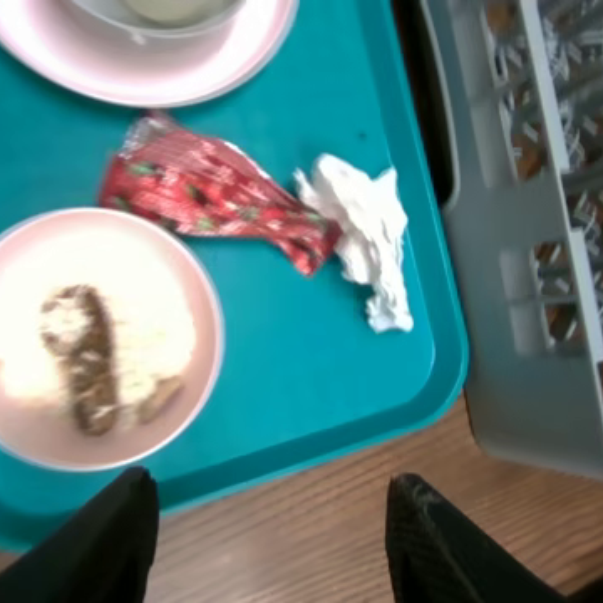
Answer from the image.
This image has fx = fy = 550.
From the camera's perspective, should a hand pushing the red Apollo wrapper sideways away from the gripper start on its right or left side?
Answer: Right.
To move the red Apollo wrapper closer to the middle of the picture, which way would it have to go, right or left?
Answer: Right.
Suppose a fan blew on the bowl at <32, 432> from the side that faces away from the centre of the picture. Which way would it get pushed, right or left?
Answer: Right.
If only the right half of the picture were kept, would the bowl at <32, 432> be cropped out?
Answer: Yes.
